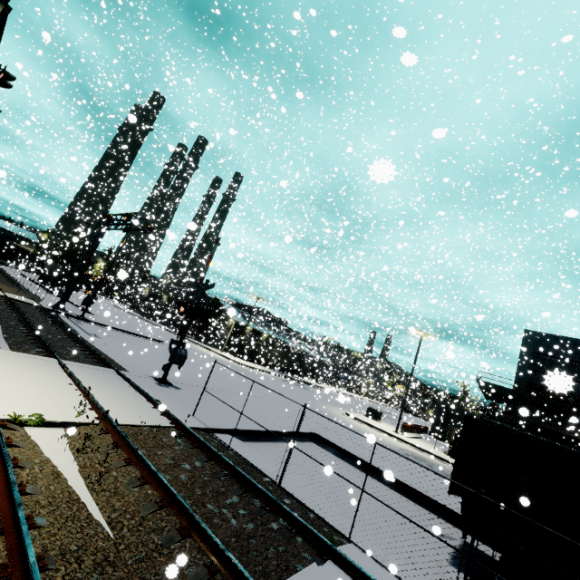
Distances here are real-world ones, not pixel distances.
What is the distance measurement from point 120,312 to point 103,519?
2190 inches

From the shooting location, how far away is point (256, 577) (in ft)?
13.7

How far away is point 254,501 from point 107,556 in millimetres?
3099

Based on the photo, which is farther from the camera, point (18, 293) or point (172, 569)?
point (18, 293)

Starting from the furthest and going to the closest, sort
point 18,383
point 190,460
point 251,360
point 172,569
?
1. point 251,360
2. point 18,383
3. point 190,460
4. point 172,569

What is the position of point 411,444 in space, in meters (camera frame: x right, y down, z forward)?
(10.23, 12.96, 24.33)

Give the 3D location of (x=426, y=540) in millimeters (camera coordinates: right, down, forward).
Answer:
(4027, 7399, 8562)

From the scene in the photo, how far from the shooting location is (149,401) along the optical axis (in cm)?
987

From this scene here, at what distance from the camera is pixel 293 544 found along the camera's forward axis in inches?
207

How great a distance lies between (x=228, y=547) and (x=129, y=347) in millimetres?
18940

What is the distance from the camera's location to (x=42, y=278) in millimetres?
47469

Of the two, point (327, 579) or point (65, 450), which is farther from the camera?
point (65, 450)

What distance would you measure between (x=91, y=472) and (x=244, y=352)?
49570 millimetres

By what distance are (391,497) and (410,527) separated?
2.14 m

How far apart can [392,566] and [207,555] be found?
8.83ft

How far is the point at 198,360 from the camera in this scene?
2786 centimetres

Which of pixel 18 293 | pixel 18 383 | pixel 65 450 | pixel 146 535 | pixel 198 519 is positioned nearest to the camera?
pixel 146 535

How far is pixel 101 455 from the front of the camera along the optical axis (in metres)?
5.87

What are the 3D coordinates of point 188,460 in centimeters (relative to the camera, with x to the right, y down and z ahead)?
(-241, 408, 693)

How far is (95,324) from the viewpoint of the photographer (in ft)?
80.8

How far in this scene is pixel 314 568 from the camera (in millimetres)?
4801

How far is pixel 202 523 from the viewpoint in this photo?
4.55 meters

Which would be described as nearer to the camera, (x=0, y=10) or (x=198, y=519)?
(x=198, y=519)
